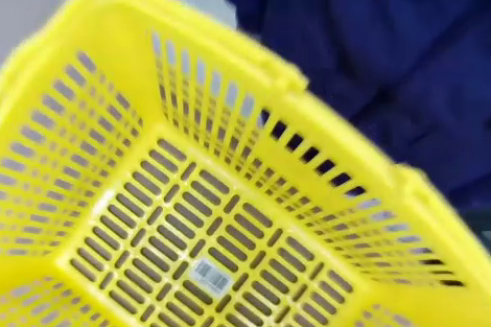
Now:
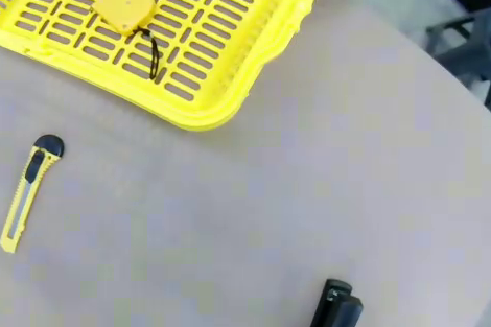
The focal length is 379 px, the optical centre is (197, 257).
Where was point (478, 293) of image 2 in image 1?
out of view
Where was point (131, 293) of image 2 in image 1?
out of view
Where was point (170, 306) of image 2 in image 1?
out of view
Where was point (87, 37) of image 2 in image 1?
[156, 313]
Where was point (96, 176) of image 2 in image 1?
out of view
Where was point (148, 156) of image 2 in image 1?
out of view
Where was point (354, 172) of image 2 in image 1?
out of view
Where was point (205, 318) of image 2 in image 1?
out of view
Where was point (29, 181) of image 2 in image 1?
out of view
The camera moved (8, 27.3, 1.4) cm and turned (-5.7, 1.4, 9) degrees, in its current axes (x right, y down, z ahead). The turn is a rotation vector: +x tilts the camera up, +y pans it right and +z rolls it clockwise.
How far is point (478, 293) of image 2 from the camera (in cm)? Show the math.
In image 1: out of view, so can't triangulate
Depth by eye ≈ 42.0 cm
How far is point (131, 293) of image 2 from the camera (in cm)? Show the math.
In image 1: out of view, so can't triangulate
Depth by eye ≈ 42.6 cm
